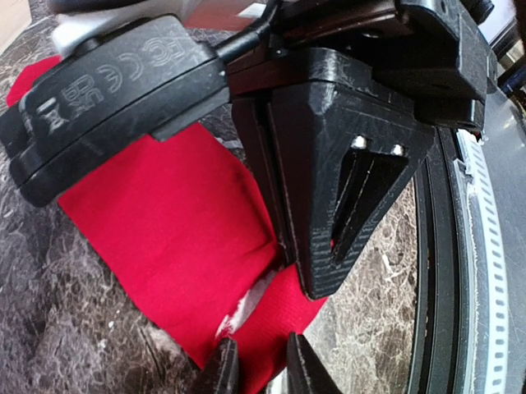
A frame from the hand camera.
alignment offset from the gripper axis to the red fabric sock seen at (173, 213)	left: 3.7 cm, up: 3.2 cm
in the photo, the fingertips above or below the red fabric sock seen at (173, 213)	below
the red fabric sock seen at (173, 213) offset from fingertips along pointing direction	4.0 cm
